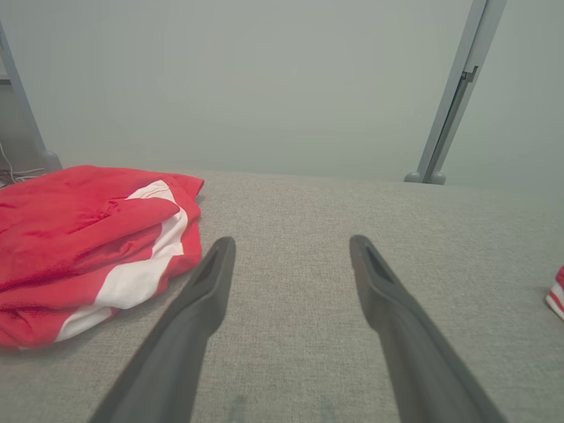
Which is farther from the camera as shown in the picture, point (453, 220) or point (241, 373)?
point (453, 220)

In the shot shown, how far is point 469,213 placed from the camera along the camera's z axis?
339mm

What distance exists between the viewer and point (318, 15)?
570 mm

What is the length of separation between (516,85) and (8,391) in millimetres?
936

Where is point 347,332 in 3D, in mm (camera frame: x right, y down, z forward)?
(45, 82, 198)

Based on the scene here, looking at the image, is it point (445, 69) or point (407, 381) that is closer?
point (407, 381)

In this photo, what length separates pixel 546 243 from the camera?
0.952 feet

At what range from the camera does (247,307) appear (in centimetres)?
21.3

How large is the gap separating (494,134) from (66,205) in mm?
877

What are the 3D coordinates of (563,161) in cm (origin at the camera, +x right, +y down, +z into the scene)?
(76.8, -13.5, 73.3)

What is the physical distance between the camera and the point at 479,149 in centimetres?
73.0

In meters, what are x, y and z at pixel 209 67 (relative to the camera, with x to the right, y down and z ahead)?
(-0.156, -0.310, 0.629)

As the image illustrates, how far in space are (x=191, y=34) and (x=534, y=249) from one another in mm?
675

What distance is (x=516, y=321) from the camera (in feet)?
0.678

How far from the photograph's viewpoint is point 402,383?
6.2 centimetres

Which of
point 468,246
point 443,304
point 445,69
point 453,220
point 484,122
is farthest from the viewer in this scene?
point 484,122

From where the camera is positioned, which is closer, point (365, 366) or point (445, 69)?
point (365, 366)

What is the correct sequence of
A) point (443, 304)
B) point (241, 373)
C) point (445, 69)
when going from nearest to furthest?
point (241, 373) → point (443, 304) → point (445, 69)

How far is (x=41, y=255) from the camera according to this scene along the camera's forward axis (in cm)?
19.0

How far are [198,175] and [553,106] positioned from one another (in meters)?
0.846

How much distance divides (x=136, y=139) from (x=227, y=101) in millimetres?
248

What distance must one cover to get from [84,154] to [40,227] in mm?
636

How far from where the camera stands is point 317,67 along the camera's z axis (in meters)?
0.624
